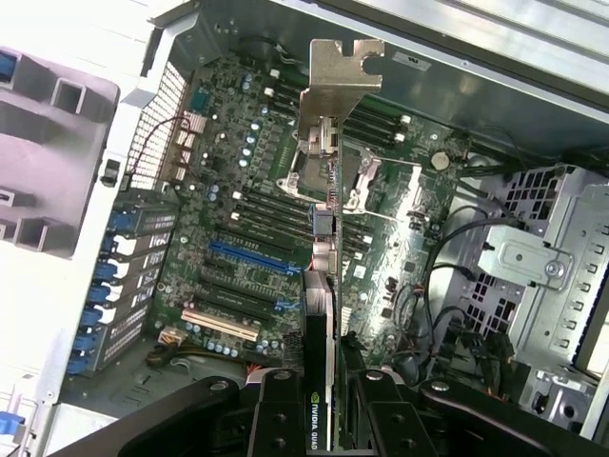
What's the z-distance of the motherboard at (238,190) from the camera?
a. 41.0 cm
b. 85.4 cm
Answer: a. 41.0 cm
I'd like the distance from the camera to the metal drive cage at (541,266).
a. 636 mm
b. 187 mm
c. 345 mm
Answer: c. 345 mm
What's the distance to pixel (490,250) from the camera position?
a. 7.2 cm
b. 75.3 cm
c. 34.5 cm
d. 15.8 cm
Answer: c. 34.5 cm
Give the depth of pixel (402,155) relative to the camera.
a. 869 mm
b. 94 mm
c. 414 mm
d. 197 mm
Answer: c. 414 mm
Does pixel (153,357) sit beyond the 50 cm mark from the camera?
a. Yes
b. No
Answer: b. No
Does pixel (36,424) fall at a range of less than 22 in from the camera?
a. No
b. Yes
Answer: b. Yes
